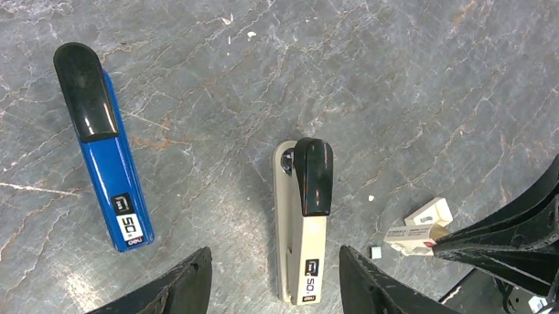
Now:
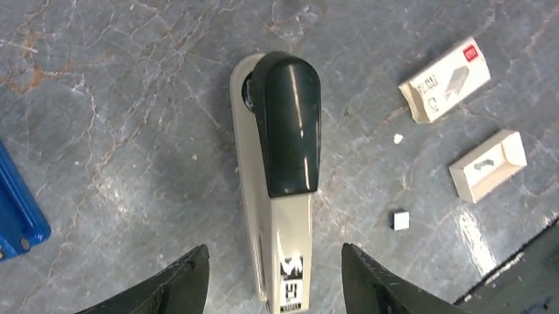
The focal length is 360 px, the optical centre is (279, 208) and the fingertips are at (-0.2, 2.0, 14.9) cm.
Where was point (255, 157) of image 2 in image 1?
[287, 199]
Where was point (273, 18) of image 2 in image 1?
[298, 122]
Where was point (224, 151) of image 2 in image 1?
[266, 196]
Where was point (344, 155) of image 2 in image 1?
[338, 206]
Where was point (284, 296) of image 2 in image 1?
[305, 288]
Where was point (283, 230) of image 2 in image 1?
[308, 240]
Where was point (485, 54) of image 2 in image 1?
[419, 152]
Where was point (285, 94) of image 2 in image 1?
[316, 156]
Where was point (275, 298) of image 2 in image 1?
[300, 289]
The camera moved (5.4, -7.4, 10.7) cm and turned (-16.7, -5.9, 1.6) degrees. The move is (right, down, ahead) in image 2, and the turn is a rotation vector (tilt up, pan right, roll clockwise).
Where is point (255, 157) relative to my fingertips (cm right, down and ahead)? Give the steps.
Match in image 1: (287, 199)
Lens distortion: small
Without the rotation = (287, 199) rotated by (16.7, 5.9, -1.6) degrees = (324, 89)
Parallax in x = 324 - 255 = 69 px
Pixels from centre = 324 - 279 = 45 px
Depth = (focal length * move right - pixels from centre * move ahead) / parallax = (360 * 5.4 - 45 * 10.7) / 69 = (1944 - 481.5) / 69 = 1462.5 / 69 = 21.2 cm
Right of the camera = (x - centre x) * depth / focal length = (255 - 279) * 21.2 / 360 = -1.4 cm
Down from the camera = (y - centre y) * depth / focal length = (157 - 208) * 21.2 / 360 = -3.0 cm
Offset = (right, down, depth) - fingertips = (-1.4, -3.0, 21.2) - (-0.2, 2.0, 14.9) = (-1.2, -5.0, 6.3) cm
Would closing now pinch that exact spot? no
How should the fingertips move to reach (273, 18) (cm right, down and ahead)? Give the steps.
Match in image 1: (298, 122)
Lens distortion: small
Without the rotation = (298, 122) rotated by (16.7, 5.9, -1.6) degrees = (336, -4)
Parallax in x = 336 - 273 = 63 px
Pixels from centre = 336 - 279 = 57 px
Depth = (focal length * move right - pixels from centre * move ahead) / parallax = (360 * 5.4 - 57 * 10.7) / 63 = (1944 - 609.9) / 63 = 1334.1 / 63 = 21.2 cm
Right of the camera = (x - centre x) * depth / focal length = (273 - 279) * 21.2 / 360 = -0.4 cm
Down from the camera = (y - centre y) * depth / focal length = (18 - 208) * 21.2 / 360 = -11.2 cm
Offset = (right, down, depth) - fingertips = (-0.4, -11.2, 21.2) - (-0.2, 2.0, 14.9) = (-0.2, -13.2, 6.3) cm
Would closing now pinch that exact spot? no
